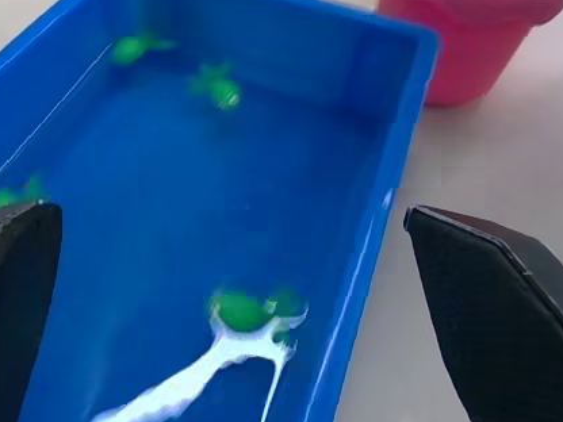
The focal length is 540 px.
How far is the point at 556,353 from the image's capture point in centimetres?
6.5

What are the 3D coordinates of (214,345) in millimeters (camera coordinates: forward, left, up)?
(223, 28, -56)

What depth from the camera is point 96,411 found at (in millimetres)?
202

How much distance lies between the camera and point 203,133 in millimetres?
305

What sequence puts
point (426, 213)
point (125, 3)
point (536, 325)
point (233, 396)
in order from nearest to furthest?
point (536, 325), point (426, 213), point (233, 396), point (125, 3)

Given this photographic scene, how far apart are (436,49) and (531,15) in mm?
78

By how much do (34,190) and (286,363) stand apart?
0.15 m

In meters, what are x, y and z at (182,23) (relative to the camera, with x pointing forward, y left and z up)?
(0.310, 0.060, 0.112)

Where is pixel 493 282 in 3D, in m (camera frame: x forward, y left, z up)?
(0.076, -0.028, -0.010)

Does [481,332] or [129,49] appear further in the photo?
[129,49]

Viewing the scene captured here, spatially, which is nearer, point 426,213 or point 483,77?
point 426,213

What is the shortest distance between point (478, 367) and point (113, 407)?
0.540 ft

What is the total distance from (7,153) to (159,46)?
120mm

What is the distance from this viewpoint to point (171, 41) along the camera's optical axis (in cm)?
31.8

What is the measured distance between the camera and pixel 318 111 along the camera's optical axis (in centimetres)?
31.1

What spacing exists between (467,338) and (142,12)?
0.29 m

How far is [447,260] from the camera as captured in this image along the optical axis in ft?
0.29

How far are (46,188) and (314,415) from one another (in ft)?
0.58

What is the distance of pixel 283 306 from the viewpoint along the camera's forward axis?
0.23 meters

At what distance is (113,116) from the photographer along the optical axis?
11.97 inches

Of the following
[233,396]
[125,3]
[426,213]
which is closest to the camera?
[426,213]

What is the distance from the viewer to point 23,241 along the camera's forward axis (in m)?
0.07
